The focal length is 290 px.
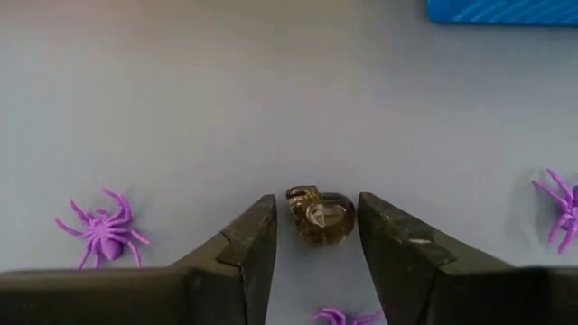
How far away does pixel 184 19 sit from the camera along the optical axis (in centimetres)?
12.2

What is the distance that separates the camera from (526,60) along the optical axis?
0.398ft

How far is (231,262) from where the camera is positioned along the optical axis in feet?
0.200

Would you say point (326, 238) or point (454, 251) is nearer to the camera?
point (454, 251)

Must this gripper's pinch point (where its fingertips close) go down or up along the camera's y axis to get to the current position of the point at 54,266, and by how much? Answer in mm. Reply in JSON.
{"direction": "down", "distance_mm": 21}

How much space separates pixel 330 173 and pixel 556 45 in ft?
0.360

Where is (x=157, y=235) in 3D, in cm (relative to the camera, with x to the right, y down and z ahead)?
(-4.9, 2.8, 11.2)

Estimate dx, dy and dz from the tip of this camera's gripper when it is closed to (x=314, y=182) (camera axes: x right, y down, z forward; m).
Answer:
(0.000, -0.011, 0.005)

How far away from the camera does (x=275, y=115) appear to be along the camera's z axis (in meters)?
0.117

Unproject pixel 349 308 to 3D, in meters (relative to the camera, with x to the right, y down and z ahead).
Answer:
(0.023, 0.054, 0.109)

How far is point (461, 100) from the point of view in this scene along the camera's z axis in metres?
0.119

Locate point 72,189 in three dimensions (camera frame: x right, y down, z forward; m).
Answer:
(-0.083, 0.010, 0.113)

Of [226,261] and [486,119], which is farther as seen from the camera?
[486,119]

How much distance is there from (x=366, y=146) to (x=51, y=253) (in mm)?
127

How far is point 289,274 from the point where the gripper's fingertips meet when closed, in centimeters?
2.6

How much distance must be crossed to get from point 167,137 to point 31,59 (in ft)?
0.218

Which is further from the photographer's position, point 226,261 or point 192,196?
point 192,196

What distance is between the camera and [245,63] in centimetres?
12.0

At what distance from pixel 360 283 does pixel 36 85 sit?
15.1 centimetres

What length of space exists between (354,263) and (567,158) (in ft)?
0.313

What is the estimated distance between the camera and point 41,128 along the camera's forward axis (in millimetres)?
116

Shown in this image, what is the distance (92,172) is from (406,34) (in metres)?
0.139

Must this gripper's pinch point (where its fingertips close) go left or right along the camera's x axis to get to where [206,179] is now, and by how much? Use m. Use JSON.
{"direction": "left", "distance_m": 0.042}

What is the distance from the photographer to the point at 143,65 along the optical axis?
12.0cm

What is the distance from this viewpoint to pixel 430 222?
0.113 metres
